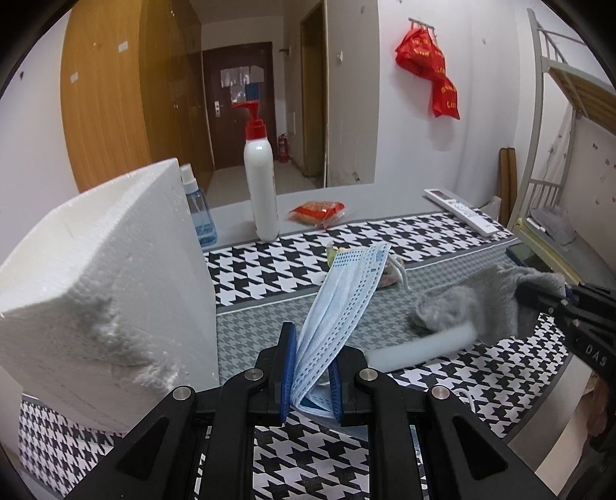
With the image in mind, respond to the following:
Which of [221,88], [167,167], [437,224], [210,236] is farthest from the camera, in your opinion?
[221,88]

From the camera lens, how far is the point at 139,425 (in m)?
0.046

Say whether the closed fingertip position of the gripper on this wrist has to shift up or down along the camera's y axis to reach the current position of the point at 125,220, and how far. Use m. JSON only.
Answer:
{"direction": "up", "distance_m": 0.056}

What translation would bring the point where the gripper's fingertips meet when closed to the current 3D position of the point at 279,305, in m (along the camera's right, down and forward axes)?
(-0.032, 0.006, 0.119)

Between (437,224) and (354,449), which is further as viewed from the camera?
(437,224)

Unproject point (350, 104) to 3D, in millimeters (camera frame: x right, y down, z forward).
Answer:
(275, -1108, 1318)

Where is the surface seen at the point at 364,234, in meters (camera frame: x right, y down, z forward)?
(0.083, -0.051, 0.353)

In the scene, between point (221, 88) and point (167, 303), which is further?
point (221, 88)

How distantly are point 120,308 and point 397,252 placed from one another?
31.9cm

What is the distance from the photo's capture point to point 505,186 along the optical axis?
1.524m

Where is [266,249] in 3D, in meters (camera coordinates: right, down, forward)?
(-0.062, -0.026, 0.331)

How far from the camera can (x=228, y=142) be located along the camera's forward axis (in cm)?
311.1

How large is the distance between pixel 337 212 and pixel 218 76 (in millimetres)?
3640

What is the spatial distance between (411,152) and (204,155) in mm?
2509

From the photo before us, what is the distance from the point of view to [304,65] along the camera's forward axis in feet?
6.098

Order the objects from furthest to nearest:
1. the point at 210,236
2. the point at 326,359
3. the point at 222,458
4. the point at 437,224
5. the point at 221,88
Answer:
the point at 221,88 → the point at 437,224 → the point at 210,236 → the point at 326,359 → the point at 222,458

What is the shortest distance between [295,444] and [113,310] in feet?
0.497

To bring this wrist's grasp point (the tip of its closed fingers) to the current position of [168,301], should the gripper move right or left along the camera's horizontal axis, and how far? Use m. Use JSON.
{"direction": "left", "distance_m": 0.081}

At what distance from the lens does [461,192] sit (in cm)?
156.4

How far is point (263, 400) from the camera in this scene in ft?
0.228

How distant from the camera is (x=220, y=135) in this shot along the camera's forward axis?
3008 mm

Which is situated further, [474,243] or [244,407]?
[474,243]

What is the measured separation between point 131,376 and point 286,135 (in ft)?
12.391

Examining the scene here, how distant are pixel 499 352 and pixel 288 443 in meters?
0.224

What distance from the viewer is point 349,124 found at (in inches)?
56.01

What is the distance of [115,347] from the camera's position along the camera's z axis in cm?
6.2

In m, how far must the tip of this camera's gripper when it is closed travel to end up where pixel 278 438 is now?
0.098
